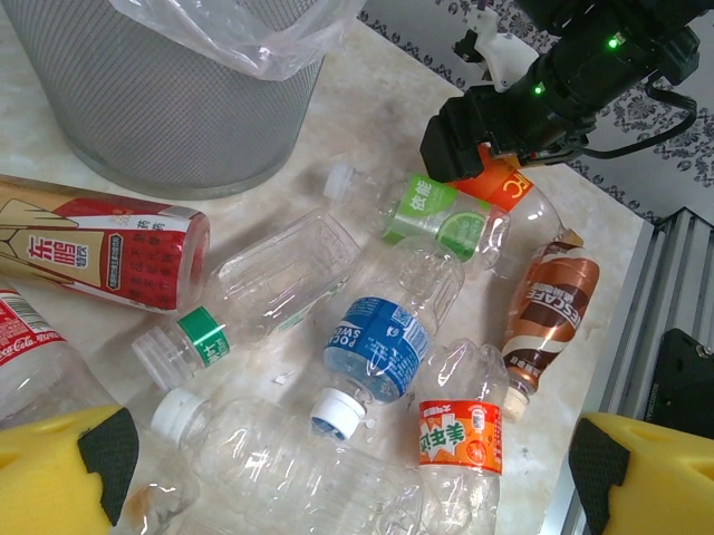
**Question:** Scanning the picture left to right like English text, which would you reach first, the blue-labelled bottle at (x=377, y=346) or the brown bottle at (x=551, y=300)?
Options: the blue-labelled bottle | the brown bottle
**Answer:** the blue-labelled bottle

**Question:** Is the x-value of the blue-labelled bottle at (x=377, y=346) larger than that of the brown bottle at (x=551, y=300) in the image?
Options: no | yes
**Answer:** no

